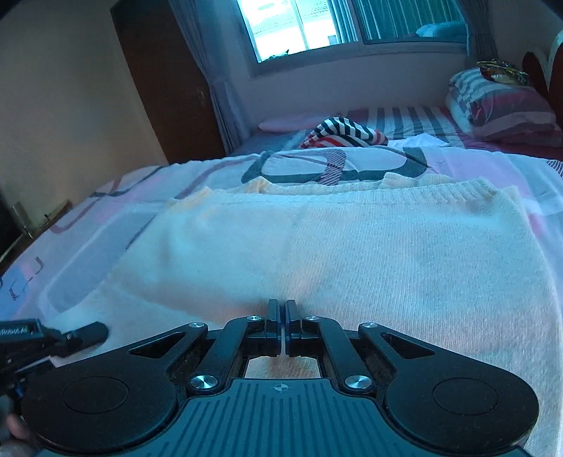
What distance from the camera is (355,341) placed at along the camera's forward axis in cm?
8.1

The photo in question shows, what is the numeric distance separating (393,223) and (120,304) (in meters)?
0.25

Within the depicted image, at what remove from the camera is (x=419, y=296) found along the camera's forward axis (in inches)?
5.53

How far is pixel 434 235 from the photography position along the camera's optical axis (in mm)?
173

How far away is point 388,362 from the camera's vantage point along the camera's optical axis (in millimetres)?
62

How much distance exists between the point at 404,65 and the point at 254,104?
115.3 centimetres

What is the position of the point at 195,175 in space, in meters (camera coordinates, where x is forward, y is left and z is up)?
(0.454, 0.156, 0.124)

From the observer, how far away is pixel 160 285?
0.22 metres

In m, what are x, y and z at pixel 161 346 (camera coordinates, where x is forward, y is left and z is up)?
(0.074, 0.038, -0.033)

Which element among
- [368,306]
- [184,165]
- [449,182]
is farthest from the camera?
[184,165]

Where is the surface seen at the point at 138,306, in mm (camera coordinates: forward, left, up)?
(204, 127, -57)

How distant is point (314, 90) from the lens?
1611 millimetres

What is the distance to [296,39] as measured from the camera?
1570mm

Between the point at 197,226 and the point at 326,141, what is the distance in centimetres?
64.1

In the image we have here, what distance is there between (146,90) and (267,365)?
8.983 feet

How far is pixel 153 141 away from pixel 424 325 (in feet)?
9.35

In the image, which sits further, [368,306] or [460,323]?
[368,306]

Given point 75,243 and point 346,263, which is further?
point 75,243

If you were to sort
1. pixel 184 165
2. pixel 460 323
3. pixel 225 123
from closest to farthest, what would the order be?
pixel 460 323 → pixel 184 165 → pixel 225 123

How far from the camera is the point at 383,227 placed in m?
0.20

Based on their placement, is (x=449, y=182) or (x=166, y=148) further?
(x=166, y=148)

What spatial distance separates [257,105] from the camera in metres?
1.83

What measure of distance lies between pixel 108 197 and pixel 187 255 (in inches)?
18.08
